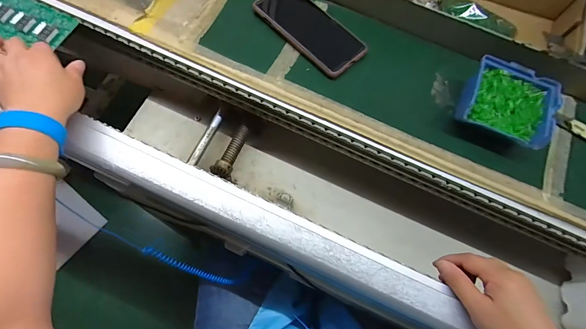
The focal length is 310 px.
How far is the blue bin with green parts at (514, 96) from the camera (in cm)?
38.2
